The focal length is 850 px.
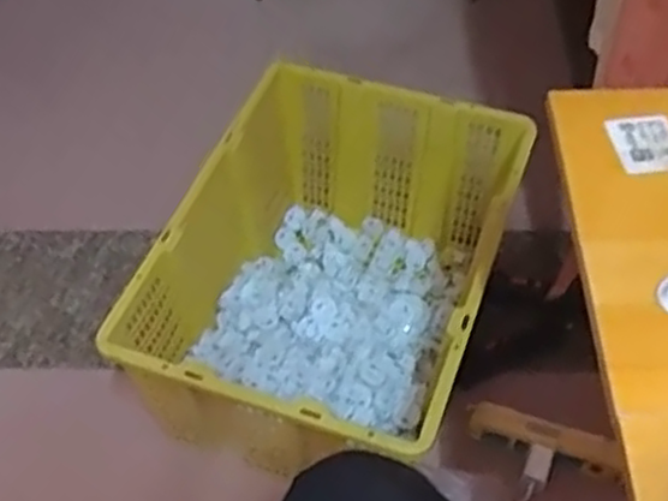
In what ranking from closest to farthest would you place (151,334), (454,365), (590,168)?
(590,168), (454,365), (151,334)

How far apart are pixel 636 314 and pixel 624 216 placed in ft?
0.290

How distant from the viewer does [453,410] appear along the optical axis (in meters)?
1.048

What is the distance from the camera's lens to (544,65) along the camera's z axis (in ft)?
5.087

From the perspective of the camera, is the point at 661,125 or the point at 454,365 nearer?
the point at 661,125

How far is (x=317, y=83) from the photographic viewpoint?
1.115 meters

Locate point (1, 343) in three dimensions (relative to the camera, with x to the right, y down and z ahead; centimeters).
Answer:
(-45.7, 12.8, 115.5)

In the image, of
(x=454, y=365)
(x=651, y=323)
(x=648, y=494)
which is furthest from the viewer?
(x=454, y=365)

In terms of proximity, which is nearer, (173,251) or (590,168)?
(590,168)

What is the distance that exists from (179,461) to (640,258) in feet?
2.111

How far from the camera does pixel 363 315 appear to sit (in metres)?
1.054

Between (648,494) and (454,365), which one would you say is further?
(454,365)

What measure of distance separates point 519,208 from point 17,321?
0.720m

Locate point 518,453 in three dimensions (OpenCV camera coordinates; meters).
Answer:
(0.218, 0.241, 0.996)

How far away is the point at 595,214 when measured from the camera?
2.000ft

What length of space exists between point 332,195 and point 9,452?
22.05 inches

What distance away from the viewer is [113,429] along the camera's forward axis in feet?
3.501

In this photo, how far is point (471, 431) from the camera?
102.0cm

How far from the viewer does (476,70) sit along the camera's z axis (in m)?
1.614

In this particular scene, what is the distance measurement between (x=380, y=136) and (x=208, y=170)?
27.3 centimetres

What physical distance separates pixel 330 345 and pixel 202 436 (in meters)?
0.186

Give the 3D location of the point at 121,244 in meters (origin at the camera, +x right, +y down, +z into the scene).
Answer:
(-0.311, -0.008, 1.235)

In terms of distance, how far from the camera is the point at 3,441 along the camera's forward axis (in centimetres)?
107.5
